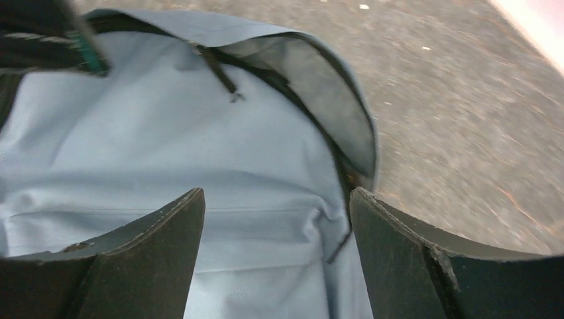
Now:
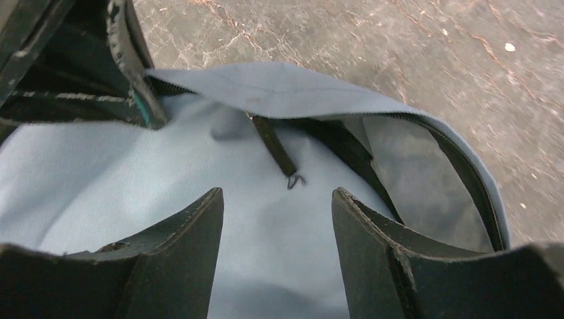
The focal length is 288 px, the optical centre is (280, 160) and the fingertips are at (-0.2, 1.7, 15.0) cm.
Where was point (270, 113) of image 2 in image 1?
[210, 43]
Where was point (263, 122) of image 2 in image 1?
[208, 55]
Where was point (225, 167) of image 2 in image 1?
[186, 91]
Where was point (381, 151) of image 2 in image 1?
[288, 71]
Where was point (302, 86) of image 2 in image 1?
[227, 26]
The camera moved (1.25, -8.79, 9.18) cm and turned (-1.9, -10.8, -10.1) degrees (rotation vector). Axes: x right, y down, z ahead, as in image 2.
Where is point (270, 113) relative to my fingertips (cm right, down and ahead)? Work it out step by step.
Match in image 1: (210, 43)
Lens distortion: small
With the camera's turn undone = (210, 43) rotated by (1.9, 10.8, 10.1) degrees = (287, 29)
Parallax in y = 29 - 113 = -84 px
Pixels from centre = 29 - 160 = -131 px
Depth = (focal length * move down - pixels from centre * move ahead) / parallax = (288 * (-8.79) - (-131) * 9.18) / (-84) = (-2531.52 - (-1202.58)) / (-84) = -1328.94 / (-84) = 15.8 cm
Right of the camera = (x - centre x) * depth / focal length = (270 - 280) * 15.8 / 288 = -0.5 cm
Down from the camera = (y - centre y) * depth / focal length = (113 - 160) * 15.8 / 288 = -2.6 cm
Offset = (right, down, depth) - fingertips = (-0.5, -2.6, 15.8) - (-0.2, 1.7, 15.0) = (-0.3, -4.3, 0.8) cm
Would closing now pinch that exact spot? no
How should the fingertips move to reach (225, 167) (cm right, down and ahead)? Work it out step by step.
Match in image 1: (186, 91)
Lens distortion: small
With the camera's turn undone = (186, 91) rotated by (1.9, 10.8, 10.1) degrees = (256, 73)
Parallax in y = 73 - 167 = -94 px
Pixels from centre = 73 - 160 = -87 px
Depth = (focal length * move down - pixels from centre * move ahead) / parallax = (288 * (-8.79) - (-87) * 9.18) / (-94) = (-2531.52 - (-798.66)) / (-94) = -1732.86 / (-94) = 18.4 cm
Right of the camera = (x - centre x) * depth / focal length = (225 - 280) * 18.4 / 288 = -3.5 cm
Down from the camera = (y - centre y) * depth / focal length = (167 - 160) * 18.4 / 288 = 0.4 cm
Offset = (right, down, depth) - fingertips = (-3.5, 0.4, 18.4) - (-0.2, 1.7, 15.0) = (-3.3, -1.3, 3.4) cm
Would closing now pinch that exact spot? no
